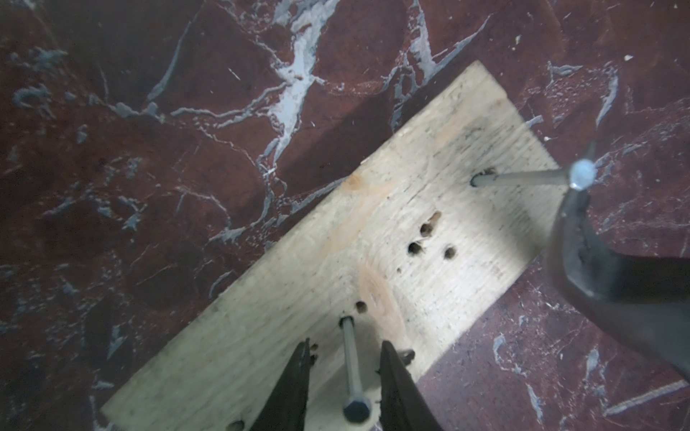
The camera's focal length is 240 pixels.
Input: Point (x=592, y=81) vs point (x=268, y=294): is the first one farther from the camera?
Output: Yes
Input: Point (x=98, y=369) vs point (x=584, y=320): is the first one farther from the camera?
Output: No
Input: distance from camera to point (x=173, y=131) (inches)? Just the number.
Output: 5.1
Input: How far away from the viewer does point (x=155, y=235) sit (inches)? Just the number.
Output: 5.1
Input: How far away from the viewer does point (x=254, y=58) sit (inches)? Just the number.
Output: 5.3
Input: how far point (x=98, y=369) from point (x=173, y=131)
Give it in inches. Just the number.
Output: 4.9
